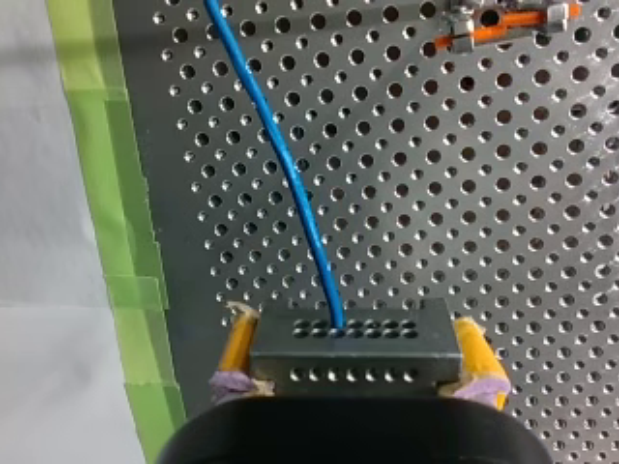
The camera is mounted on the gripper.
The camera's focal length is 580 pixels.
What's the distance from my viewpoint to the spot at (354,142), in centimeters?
34.9 cm
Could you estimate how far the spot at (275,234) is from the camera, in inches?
15.0 in
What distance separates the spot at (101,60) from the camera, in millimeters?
358 mm
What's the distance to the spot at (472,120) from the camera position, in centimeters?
33.5 cm
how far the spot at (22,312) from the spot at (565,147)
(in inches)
15.6 in
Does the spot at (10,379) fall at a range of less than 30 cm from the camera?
no
